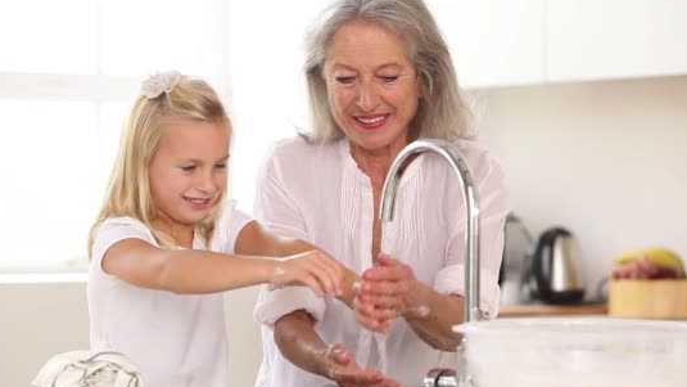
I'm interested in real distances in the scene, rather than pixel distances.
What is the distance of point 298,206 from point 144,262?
35 cm

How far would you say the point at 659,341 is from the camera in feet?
4.34

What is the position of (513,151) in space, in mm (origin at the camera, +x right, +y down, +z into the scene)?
(516, -129, 4085)

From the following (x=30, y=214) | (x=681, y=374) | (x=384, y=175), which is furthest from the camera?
(x=30, y=214)

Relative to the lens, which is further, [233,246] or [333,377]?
[233,246]

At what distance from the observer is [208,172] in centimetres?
202

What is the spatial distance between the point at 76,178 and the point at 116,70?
336 mm

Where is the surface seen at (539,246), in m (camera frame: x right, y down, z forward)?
(0.56, 0.15, 3.82)

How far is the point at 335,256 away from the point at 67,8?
189 centimetres

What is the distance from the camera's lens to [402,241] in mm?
2128

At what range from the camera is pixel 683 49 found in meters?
3.30

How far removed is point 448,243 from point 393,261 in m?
0.33

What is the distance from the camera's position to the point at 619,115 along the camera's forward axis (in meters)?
3.81

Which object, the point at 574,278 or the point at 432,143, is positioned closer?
the point at 432,143

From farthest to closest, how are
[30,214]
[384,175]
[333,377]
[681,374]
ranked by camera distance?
1. [30,214]
2. [384,175]
3. [333,377]
4. [681,374]

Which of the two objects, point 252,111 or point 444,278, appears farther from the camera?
point 252,111

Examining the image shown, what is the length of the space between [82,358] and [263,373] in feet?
2.03

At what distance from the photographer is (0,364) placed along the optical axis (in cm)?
340

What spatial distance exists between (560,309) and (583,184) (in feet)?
1.40

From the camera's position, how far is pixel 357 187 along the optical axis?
2139 millimetres

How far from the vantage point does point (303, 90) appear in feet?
7.26

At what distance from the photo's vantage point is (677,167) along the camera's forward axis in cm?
370

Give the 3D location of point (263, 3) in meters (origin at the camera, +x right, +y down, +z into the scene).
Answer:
(-0.23, -0.55, 3.87)
